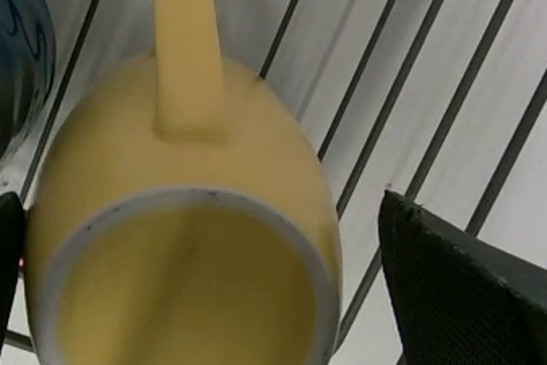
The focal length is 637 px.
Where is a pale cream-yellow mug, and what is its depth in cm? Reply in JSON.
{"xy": [176, 346], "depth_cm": 11.7}
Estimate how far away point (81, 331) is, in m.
0.12
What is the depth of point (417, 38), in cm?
23.5
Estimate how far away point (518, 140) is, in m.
0.25
